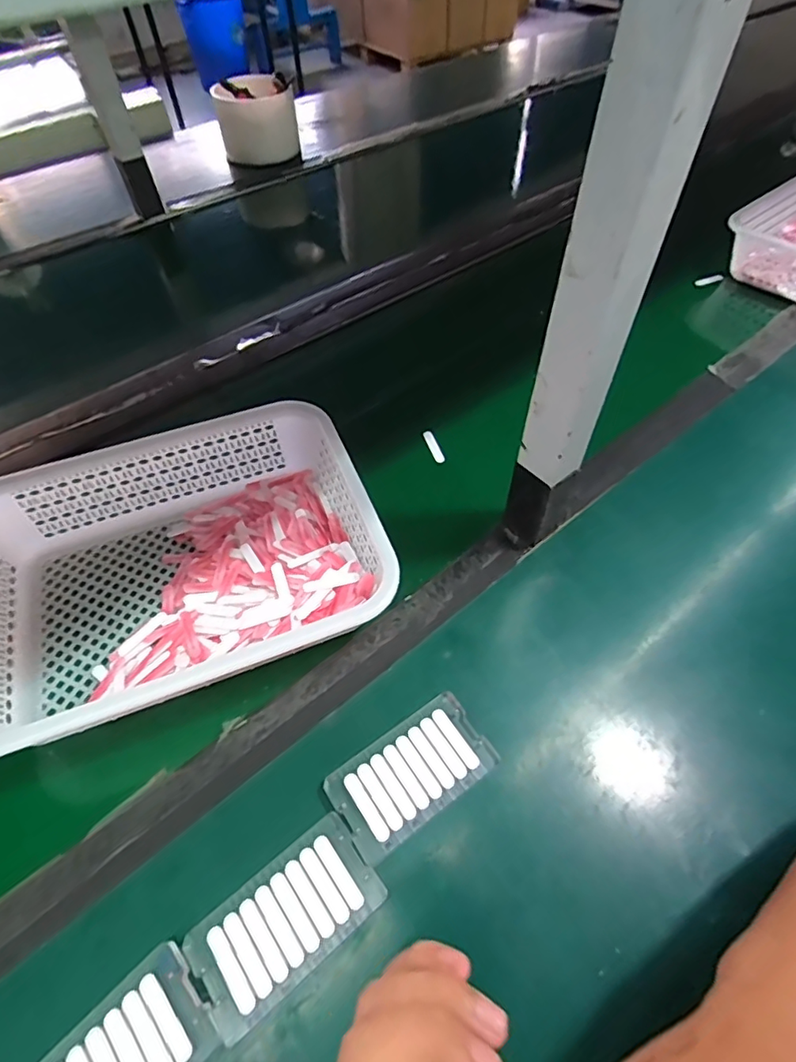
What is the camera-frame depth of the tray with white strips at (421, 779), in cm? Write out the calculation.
Edges: (354, 843), (488, 742)
Physical size parallel to the image plane ≈ 12.9 cm
Size in pixels = √((488 - 354)² + (843 - 742)²) = 168 px
Focal length ≈ 530 px
Depth = focal length · physical size / size in pixels = 530 · 12.9 / 168 = 40.7 cm
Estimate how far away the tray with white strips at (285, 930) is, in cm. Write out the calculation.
Edges: (210, 1017), (377, 873)
Physical size parallel to the image plane ≈ 14.8 cm
Size in pixels = √((377 - 210)² + (1017 - 873)²) = 221 px
Depth = focal length · physical size / size in pixels = 530 · 14.8 / 221 = 35.5 cm
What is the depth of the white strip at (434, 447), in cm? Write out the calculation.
Edges: (426, 430), (442, 464)
Physical size parallel to the image plane ≈ 4.4 cm
Size in pixels = √((442 - 426)² + (464 - 430)²) = 38 px
Depth = focal length · physical size / size in pixels = 530 · 4.4 / 38 = 61.4 cm
